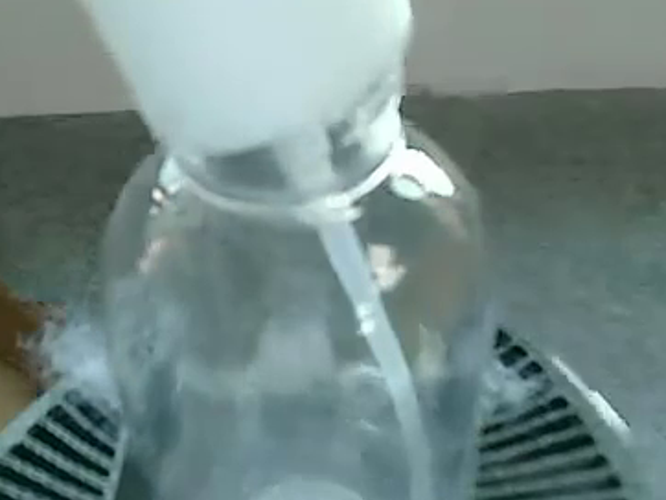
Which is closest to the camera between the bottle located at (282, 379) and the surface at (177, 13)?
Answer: surface at (177, 13)
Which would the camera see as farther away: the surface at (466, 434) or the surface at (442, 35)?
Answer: surface at (442, 35)
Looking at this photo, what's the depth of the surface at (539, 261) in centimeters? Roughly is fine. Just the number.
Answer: 40
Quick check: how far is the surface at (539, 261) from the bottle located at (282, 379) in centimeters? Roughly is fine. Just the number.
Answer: 32
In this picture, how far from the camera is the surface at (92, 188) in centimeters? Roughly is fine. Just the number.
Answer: 39
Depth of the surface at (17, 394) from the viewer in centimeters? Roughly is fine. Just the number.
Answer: 30
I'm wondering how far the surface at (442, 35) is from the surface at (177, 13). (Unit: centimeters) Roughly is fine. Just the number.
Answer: 42
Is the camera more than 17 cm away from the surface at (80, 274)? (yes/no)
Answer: yes
